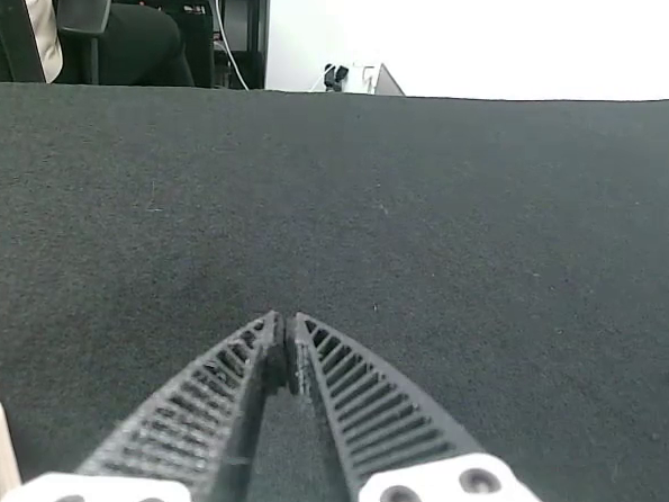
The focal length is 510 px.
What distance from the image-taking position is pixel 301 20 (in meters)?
1.503

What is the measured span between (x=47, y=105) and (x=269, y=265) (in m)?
0.204

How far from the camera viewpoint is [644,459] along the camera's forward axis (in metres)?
0.220

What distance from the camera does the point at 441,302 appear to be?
0.266m

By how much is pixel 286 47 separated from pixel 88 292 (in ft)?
4.811

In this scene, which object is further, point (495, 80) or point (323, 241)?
point (495, 80)

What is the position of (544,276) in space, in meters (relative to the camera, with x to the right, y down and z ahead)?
(0.118, 0.014, 0.291)

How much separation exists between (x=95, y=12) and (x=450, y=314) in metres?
0.627

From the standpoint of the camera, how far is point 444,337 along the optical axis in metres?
0.250

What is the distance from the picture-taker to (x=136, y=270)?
250 mm

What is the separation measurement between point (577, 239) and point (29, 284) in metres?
0.303

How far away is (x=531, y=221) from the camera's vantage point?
1.062 ft

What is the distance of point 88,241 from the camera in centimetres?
25.9

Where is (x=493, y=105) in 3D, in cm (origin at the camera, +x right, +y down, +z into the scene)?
(13.1, -12.1, 42.6)

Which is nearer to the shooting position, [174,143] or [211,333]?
[211,333]

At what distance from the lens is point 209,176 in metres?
0.308

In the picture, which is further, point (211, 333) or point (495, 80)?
point (495, 80)

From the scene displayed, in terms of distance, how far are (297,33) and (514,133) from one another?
4.224 ft

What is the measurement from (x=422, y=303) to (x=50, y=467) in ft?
0.576

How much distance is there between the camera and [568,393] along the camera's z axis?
0.780 ft

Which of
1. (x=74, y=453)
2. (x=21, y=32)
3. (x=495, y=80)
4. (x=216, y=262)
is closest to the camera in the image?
(x=74, y=453)

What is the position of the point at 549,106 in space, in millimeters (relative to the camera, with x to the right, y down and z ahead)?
(183, -123, 440)

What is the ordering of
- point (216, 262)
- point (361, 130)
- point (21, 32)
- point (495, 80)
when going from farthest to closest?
1. point (495, 80)
2. point (21, 32)
3. point (361, 130)
4. point (216, 262)
